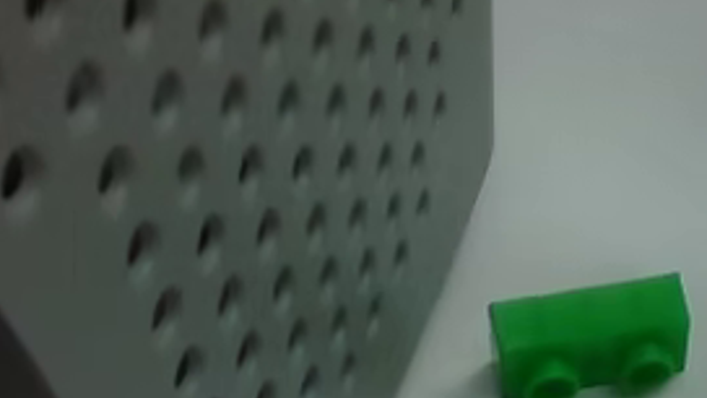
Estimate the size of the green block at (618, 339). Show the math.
Real size ≈ 3.1 cm
Edge pixels: (497, 359), (687, 329)
Apparent size = √((687 − 497)² + (359 − 329)²) = 192 px
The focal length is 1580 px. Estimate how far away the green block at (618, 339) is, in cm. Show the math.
Distance = focal length × real size ÷ apparent size = 1580 × 3.1 ÷ 192 = 25.5 cm
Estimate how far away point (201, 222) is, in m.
0.16
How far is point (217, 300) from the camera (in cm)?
17.1
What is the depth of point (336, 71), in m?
0.19
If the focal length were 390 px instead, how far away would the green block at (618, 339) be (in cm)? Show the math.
Distance = focal length × real size ÷ apparent size = 390 × 3.1 ÷ 192 = 6.3 cm
